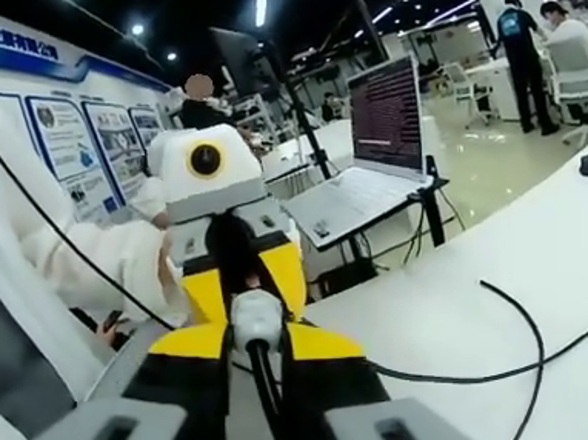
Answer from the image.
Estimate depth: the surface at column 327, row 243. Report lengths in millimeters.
552 mm
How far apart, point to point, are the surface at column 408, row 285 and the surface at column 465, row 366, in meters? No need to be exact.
0.23 m
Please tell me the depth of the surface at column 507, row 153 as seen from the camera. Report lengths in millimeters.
2630 mm
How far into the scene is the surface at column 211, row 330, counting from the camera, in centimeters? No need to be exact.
11 cm
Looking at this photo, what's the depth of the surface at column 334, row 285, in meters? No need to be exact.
1.69 m
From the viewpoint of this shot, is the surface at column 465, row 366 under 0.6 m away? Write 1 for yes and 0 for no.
1
